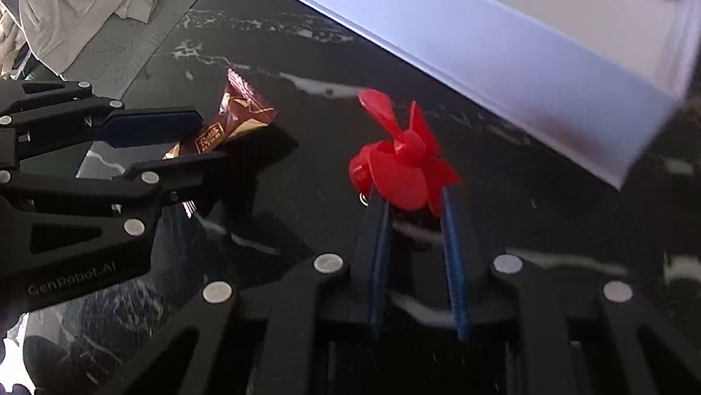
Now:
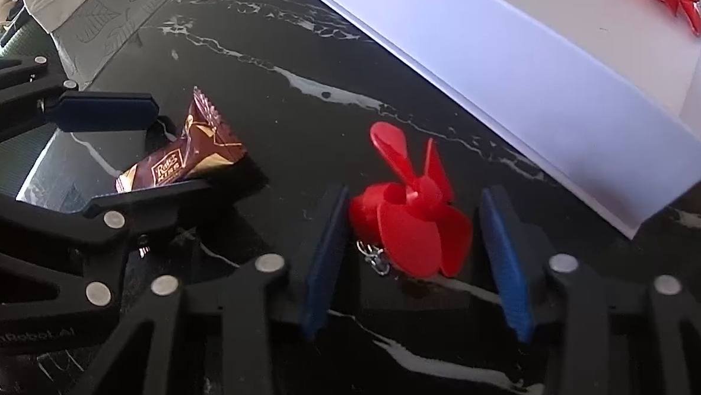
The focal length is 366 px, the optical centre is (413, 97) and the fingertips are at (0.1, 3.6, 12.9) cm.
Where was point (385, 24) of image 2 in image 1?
[375, 24]
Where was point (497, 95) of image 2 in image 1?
[477, 72]
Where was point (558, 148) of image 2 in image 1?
[538, 113]
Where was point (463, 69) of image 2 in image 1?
[445, 53]
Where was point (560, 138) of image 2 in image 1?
[538, 104]
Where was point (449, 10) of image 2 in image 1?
[428, 6]
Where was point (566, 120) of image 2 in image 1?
[538, 86]
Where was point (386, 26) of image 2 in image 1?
[376, 26]
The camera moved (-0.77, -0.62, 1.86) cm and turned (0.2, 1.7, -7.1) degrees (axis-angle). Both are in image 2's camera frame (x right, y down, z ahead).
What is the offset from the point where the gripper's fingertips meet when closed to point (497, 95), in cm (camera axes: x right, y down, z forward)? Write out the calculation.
In image 1: (477, 72)
Lens distortion: small
Corrected for the turn = (477, 72) rotated by (-0.2, -1.7, 7.1) degrees = (468, 81)
Parallax in x = 468 - 497 = -29 px
Pixels from centre = 468 - 413 = 55 px
Depth = (focal length · move right - pixels from centre · move ahead) / parallax = (366 · (-0.77) - 55 · 1.86) / (-29) = (-281.82 - 102.3) / (-29) = -384.12 / (-29) = 13.2 cm
Right of the camera = (x - centre x) · depth / focal length = (497 - 413) · 13.2 / 366 = 3.0 cm
Down from the camera = (y - centre y) · depth / focal length = (95 - 97) · 13.2 / 366 = -0.1 cm
Offset = (right, down, depth) - fingertips = (3.0, -0.1, 13.2) - (0.1, 3.6, 12.9) = (2.9, -3.7, 0.3) cm
Would the fingertips close on that exact spot? no
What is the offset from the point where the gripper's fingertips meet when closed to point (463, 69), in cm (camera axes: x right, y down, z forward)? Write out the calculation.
In image 1: (445, 53)
Lens distortion: small
Corrected for the turn = (445, 53) rotated by (-0.2, -1.7, 7.1) degrees = (439, 58)
Parallax in x = 439 - 463 = -24 px
Pixels from centre = 439 - 413 = 26 px
Depth = (focal length · move right - pixels from centre · move ahead) / parallax = (366 · (-0.77) - 26 · 1.86) / (-24) = (-281.82 - 48.36) / (-24) = -330.18 / (-24) = 13.8 cm
Right of the camera = (x - centre x) · depth / focal length = (463 - 413) · 13.8 / 366 = 1.9 cm
Down from the camera = (y - centre y) · depth / focal length = (69 - 97) · 13.8 / 366 = -1.1 cm
Offset = (right, down, depth) - fingertips = (1.9, -1.1, 13.8) - (0.1, 3.6, 12.9) = (1.8, -4.7, 0.9) cm
Would the fingertips close on that exact spot? no
